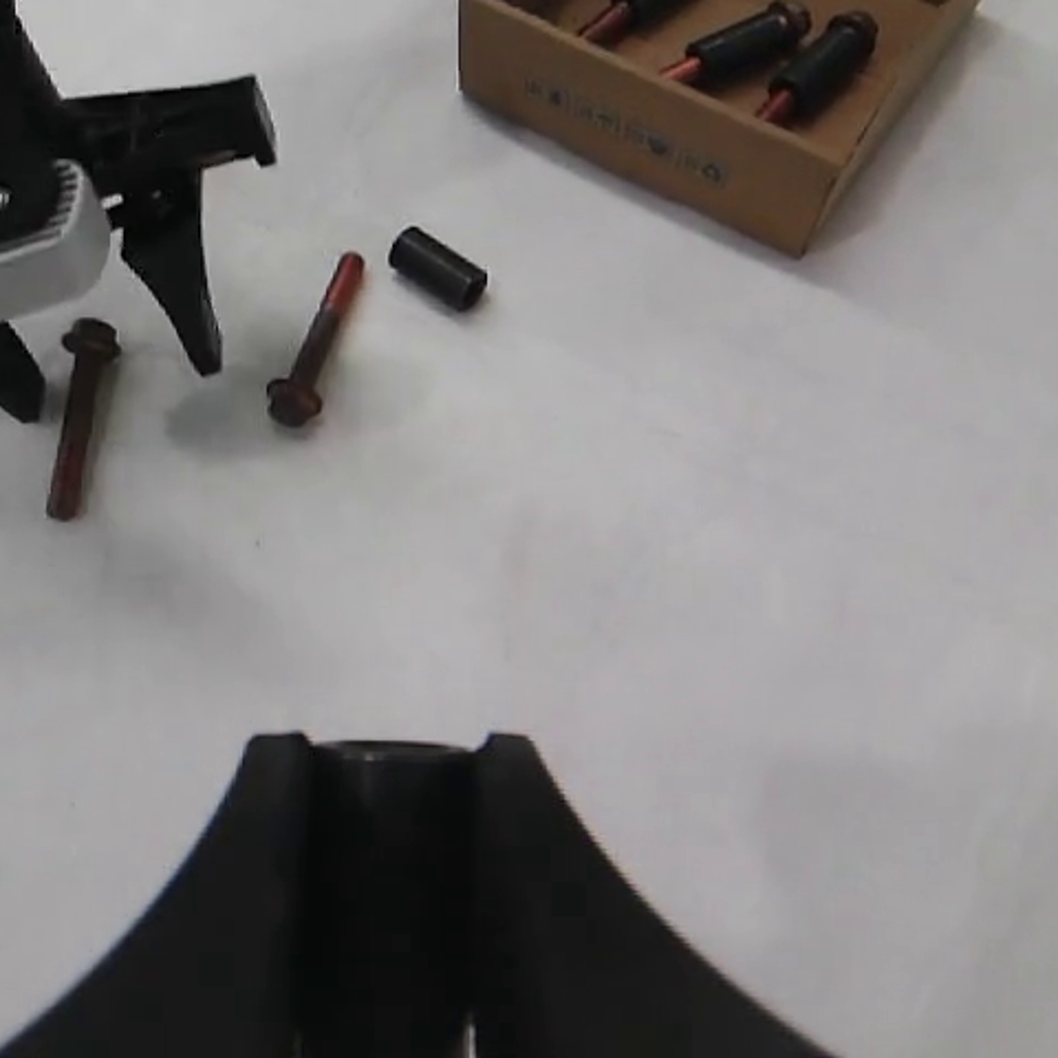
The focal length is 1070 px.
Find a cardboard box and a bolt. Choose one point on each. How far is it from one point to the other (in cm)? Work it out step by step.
Cardboard box: at (679, 142), depth: about 36.5 cm
Bolt: at (93, 342), depth: about 36.8 cm
Gap across the image: about 21.0 cm
Depth gap = 36.8 - 36.5 = 0.3 cm
Total distance = sqrt(gap across the image^2 + depth gap^2) = sqrt(21.0^2 + 0.3^2) = 21.0 cm
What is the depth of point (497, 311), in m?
0.368
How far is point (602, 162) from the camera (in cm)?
39.5
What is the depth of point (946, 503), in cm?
33.0
